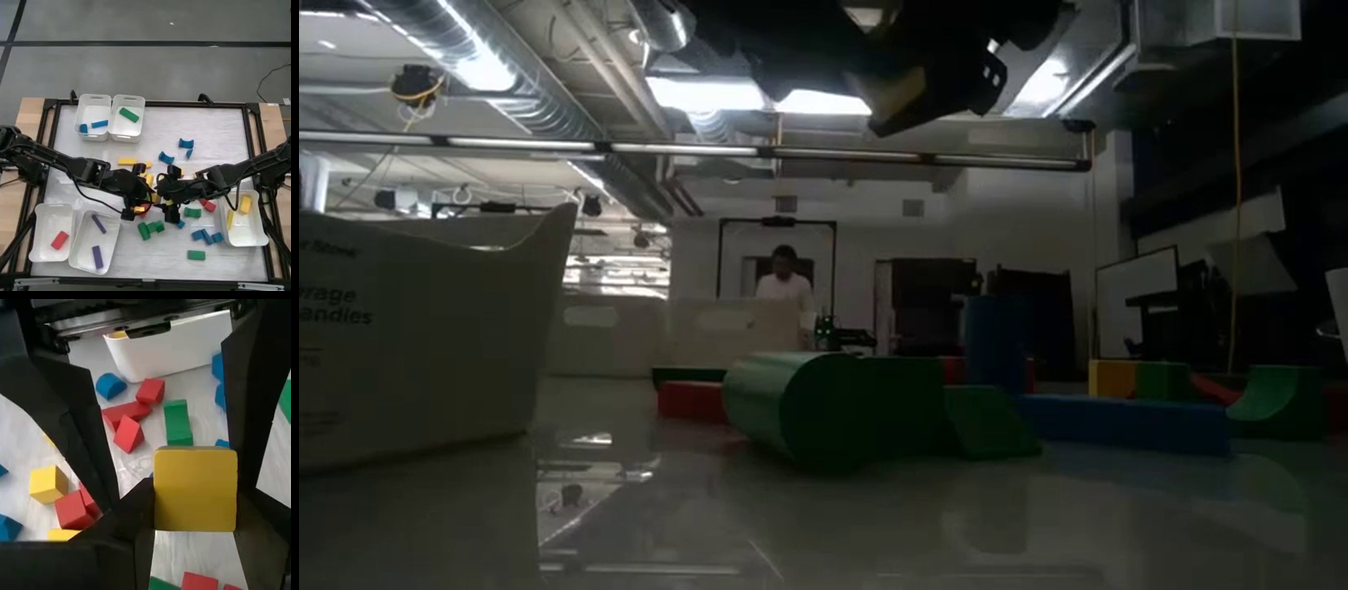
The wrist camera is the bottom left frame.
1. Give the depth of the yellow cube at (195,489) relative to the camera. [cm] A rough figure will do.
approx. 9cm
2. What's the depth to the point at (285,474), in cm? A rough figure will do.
approx. 28cm
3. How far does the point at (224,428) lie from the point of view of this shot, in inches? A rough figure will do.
approx. 13in
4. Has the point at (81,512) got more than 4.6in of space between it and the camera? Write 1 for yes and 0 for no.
1
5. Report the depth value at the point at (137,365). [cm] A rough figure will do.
approx. 37cm
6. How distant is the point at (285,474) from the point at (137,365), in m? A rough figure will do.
approx. 0.24m
